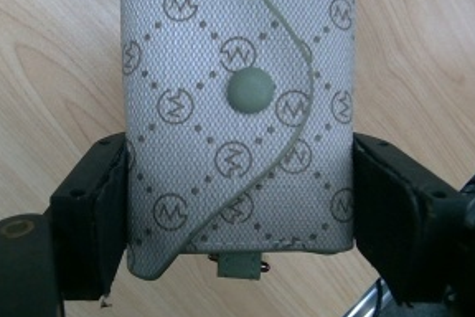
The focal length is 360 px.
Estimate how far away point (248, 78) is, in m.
0.072
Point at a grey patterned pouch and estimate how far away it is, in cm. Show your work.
Pixel: (238, 91)
Opposite edges: (126, 107), (350, 107)
Size in pixels = 350 − 126 = 224 px
Actual size ≈ 4.8 cm
Depth = focal length × actual size ÷ size in pixels = 360 × 4.8 ÷ 224 = 7.7 cm
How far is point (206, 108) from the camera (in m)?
0.073
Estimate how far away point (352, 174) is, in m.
0.080
